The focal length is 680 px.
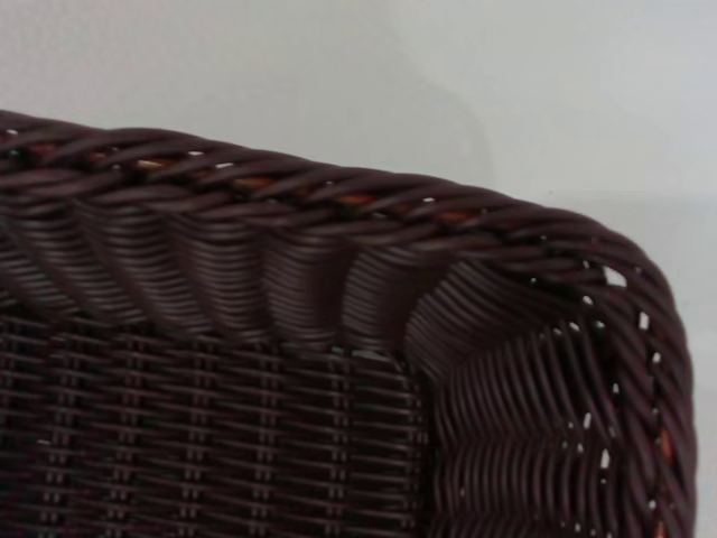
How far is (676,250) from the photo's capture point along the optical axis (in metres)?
0.291

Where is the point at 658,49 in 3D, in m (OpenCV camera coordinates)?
(0.128, -0.097, 0.300)

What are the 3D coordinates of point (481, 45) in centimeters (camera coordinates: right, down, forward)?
(4.9, -9.6, 29.0)

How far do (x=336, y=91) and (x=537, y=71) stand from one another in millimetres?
86

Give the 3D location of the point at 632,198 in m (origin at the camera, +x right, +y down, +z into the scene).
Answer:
(0.113, -0.031, 0.291)

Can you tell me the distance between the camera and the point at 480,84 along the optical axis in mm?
288

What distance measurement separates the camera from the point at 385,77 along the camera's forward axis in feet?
0.935

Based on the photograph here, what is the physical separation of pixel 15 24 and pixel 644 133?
267mm

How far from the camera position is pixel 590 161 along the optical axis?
0.952 ft

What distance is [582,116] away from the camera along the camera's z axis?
292 millimetres

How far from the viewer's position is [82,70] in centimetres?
27.8

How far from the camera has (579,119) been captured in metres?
0.291

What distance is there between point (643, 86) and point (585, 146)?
0.039 m

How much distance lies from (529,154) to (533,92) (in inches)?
1.06

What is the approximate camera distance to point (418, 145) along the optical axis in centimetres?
28.4

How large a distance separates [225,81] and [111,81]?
0.046m

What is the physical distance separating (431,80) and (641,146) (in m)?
0.095

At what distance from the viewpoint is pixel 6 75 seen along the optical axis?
274 mm
